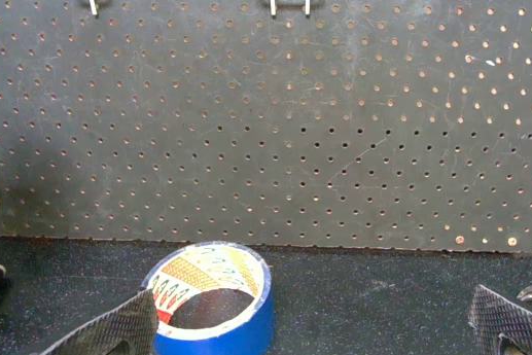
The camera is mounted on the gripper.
forward gap from the jaw tips along the gripper's axis to the pegboard @ column 405, row 123: 21.7 centimeters
L/R offset from the gripper to the pegboard @ column 405, row 123: right: 7.6 centimeters
the tape roll @ column 209, row 267 forward distance from tips along the gripper's axis: 13.4 centimeters
hand lateral shift for the tape roll @ column 209, row 267: left: 8.7 centimeters
